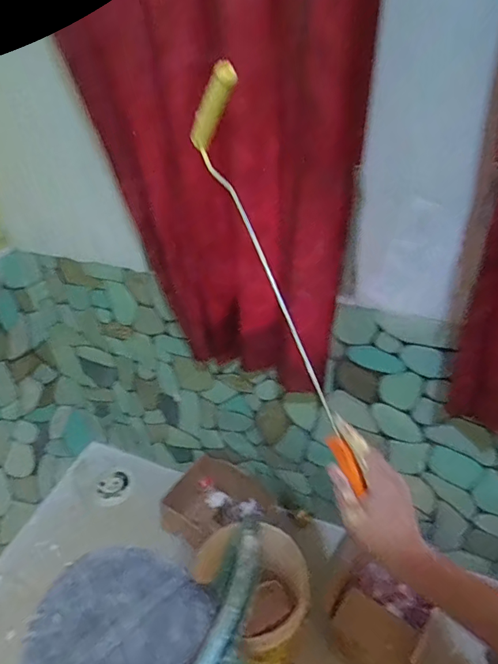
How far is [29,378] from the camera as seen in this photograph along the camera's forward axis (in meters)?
1.663

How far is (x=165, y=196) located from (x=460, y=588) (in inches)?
34.35

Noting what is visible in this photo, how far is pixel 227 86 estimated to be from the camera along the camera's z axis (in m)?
0.515

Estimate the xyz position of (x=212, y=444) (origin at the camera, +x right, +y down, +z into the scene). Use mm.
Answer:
(-134, 418, 1706)

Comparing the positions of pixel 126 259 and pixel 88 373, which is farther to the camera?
pixel 88 373

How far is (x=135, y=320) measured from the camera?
1.482 meters

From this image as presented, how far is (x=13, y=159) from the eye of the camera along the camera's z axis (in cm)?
129.0

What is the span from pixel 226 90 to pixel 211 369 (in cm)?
103.5

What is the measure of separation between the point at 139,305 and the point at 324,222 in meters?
0.721

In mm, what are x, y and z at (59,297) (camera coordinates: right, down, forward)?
(-642, -116, 1550)

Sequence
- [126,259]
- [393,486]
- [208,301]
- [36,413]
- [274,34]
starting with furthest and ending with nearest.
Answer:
[36,413] > [126,259] > [208,301] > [274,34] > [393,486]

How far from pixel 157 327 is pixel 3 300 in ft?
1.703

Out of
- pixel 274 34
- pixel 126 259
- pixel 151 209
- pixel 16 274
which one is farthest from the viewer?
pixel 16 274

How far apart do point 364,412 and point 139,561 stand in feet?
2.283

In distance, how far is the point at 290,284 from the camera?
3.413 feet

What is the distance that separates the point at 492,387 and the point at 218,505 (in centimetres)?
109.7

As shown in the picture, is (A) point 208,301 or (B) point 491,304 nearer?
(B) point 491,304

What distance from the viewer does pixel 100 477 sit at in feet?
6.165

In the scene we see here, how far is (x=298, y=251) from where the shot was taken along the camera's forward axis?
96.9 cm

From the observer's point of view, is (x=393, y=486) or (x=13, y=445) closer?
(x=393, y=486)

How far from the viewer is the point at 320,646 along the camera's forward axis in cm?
133.8

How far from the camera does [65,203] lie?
133.5 centimetres

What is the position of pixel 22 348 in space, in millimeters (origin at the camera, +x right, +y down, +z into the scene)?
(-794, 58, 1605)
